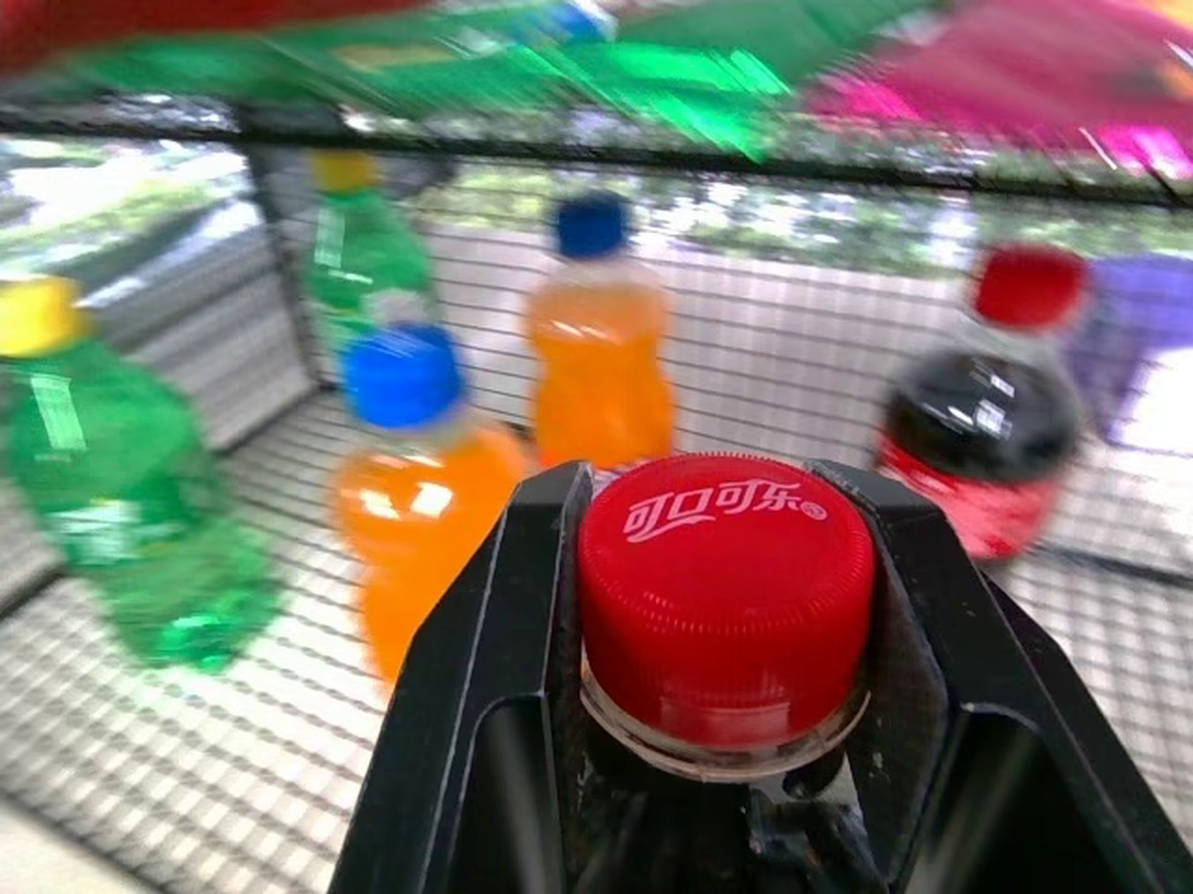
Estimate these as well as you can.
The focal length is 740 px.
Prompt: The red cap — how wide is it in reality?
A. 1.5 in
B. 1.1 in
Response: B

